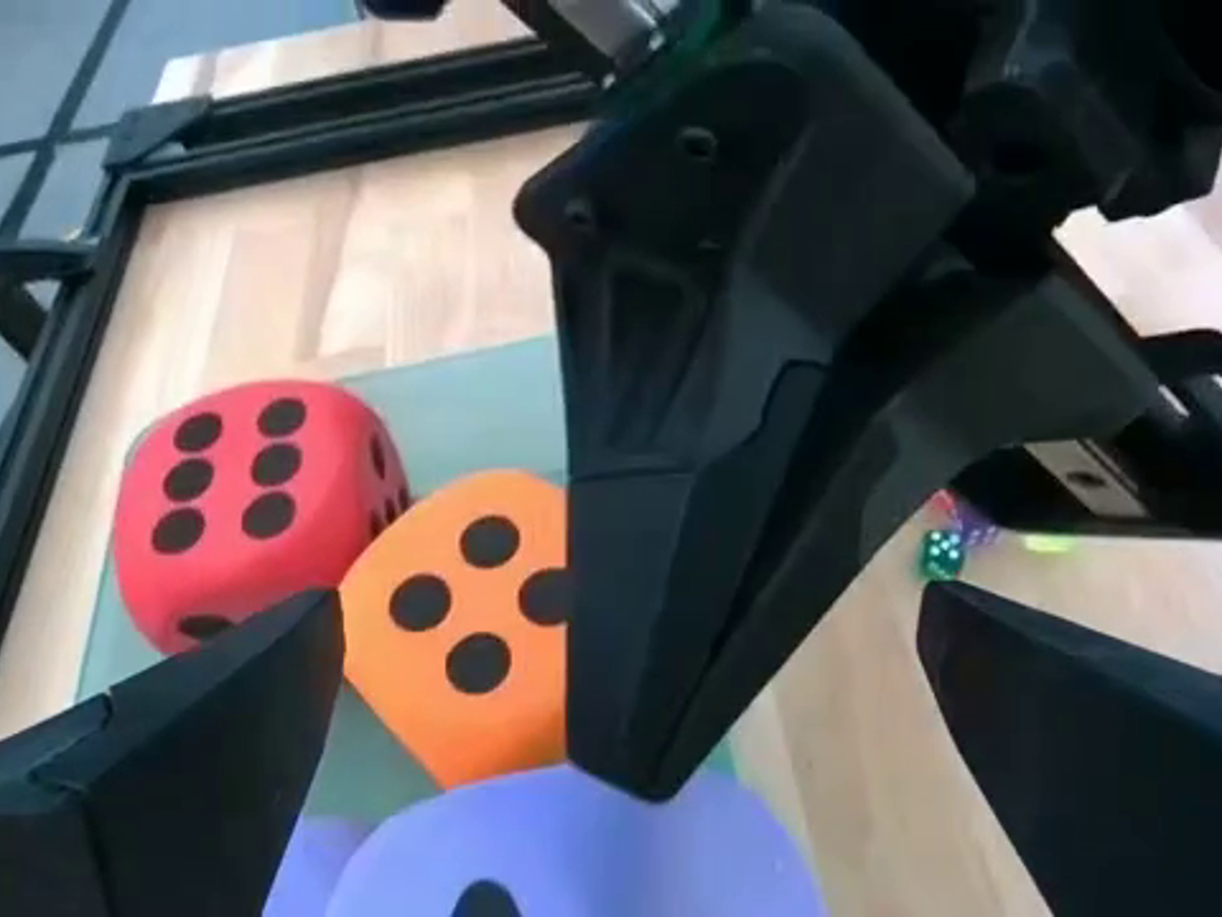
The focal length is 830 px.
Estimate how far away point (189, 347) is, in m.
0.392
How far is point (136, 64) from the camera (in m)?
2.322
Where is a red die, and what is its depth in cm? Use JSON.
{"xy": [260, 492], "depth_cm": 23.1}
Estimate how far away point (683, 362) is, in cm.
9.4
